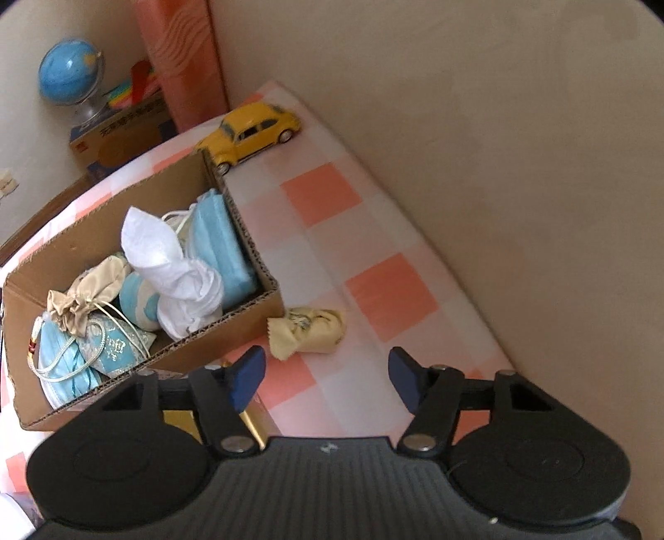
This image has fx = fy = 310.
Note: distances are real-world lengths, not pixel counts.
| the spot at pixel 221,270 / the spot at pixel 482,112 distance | 18.8cm |
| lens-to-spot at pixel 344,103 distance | 26.2cm |
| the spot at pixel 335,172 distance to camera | 28.3cm |
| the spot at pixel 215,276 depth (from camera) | 17.5cm |
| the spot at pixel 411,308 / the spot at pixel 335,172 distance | 14.6cm |
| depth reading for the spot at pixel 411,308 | 23.2cm |
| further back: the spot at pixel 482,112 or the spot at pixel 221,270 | the spot at pixel 221,270 |
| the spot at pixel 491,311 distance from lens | 22.0cm |
